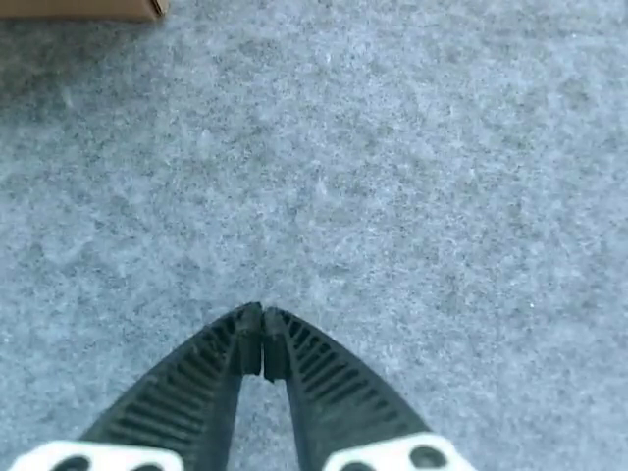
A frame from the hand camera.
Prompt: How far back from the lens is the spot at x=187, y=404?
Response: 0.088 m

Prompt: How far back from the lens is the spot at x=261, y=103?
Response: 0.156 m

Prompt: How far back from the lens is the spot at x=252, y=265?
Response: 0.145 m

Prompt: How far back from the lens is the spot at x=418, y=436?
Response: 0.080 m

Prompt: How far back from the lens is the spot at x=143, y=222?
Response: 0.149 m

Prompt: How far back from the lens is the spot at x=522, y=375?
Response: 0.137 m

